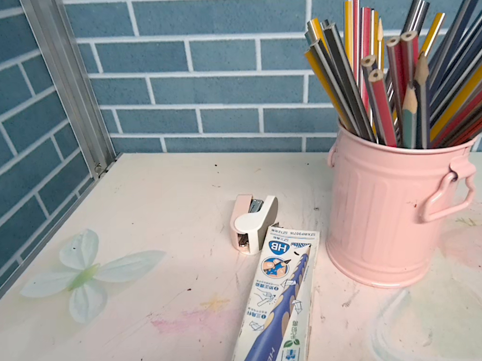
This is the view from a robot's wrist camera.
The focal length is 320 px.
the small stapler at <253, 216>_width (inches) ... 1.4
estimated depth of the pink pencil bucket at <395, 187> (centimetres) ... 20.2
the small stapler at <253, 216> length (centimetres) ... 5.1
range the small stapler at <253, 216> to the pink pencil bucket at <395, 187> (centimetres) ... 13.0
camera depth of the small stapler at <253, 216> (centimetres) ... 28.8
